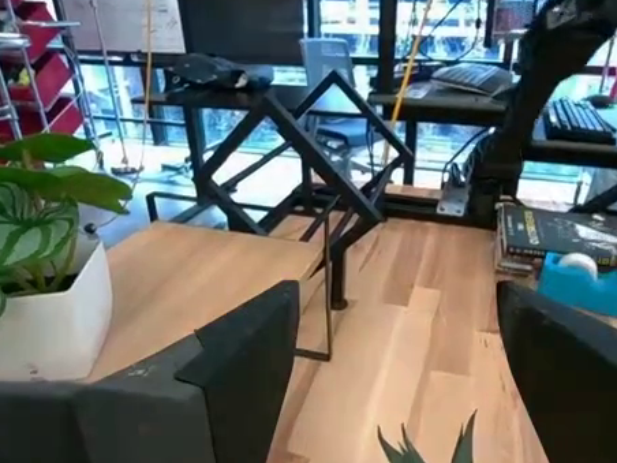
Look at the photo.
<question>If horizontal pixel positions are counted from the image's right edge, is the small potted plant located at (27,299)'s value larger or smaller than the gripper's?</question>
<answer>larger</answer>
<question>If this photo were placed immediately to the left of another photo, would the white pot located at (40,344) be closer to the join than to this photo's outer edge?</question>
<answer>no</answer>
